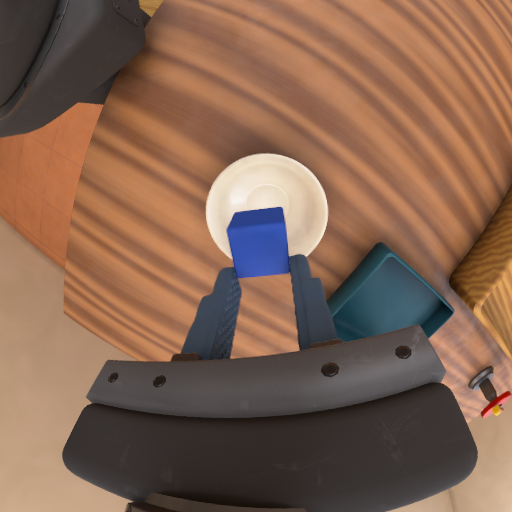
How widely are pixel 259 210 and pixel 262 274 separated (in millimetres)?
43

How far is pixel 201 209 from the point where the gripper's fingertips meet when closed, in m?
0.14

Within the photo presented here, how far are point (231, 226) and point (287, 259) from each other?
3.8cm

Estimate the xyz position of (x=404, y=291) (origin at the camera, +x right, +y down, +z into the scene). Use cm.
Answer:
(20.4, 4.9, 28.7)

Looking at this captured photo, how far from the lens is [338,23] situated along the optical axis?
15.5cm

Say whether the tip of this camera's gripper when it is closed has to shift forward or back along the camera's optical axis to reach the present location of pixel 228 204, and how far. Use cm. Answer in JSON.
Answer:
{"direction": "forward", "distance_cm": 8.5}

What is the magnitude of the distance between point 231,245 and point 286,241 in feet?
0.10

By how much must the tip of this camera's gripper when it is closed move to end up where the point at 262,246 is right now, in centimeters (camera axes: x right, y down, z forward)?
(-0.2, -1.7, -1.5)

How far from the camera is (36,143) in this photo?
86.7 cm

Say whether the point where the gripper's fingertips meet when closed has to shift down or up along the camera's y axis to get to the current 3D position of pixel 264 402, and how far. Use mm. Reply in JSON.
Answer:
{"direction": "down", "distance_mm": 24}

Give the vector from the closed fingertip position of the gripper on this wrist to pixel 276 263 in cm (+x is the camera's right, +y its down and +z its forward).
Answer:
(0.7, -0.7, -1.0)

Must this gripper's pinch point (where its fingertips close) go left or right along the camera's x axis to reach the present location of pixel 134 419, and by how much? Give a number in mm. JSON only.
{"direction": "left", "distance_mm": 39}

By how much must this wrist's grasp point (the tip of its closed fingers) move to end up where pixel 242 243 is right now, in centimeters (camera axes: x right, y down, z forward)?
(-1.3, -1.9, -1.5)

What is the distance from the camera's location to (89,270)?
0.31 meters

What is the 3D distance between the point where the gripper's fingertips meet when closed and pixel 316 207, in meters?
0.10

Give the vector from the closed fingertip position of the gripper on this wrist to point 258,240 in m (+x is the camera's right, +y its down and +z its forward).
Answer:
(-0.004, -0.020, -0.017)

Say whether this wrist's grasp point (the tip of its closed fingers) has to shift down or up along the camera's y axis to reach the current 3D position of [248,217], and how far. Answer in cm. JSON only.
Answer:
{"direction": "up", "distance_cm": 3.5}

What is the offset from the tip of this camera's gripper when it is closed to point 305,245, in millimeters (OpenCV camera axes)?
(42, -22, 77)

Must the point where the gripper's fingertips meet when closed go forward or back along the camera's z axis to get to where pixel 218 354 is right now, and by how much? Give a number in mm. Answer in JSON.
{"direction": "back", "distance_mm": 59}

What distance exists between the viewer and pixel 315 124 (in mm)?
211
